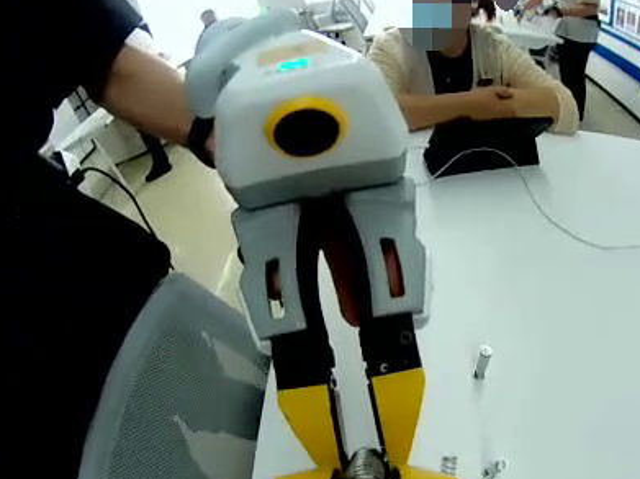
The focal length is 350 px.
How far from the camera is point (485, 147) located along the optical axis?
56.4cm

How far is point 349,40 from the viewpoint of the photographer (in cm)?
354.5

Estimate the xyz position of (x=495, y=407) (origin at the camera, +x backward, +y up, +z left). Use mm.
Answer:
(-295, -173, -183)

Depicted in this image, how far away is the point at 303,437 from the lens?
11.4 centimetres

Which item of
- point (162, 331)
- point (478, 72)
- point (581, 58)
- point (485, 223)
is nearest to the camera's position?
point (162, 331)

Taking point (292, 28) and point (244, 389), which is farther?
point (244, 389)

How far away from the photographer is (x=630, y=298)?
32.7 centimetres

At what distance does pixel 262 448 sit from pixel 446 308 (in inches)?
10.96

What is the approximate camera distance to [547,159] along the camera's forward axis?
22.70 inches

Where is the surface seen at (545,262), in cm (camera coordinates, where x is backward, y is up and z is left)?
(-40.9, -2.0, -31.4)

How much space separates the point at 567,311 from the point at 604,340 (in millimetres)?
65

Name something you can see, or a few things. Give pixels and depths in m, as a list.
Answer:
- metal pin [480,363]: 0.302 m

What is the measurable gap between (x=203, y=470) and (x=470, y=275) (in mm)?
427

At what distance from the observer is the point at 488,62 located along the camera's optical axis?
708 millimetres

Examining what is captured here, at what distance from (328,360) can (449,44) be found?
0.841 m

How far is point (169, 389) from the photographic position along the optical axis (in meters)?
0.330

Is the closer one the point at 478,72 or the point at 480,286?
the point at 480,286

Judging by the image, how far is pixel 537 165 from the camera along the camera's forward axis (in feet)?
1.855
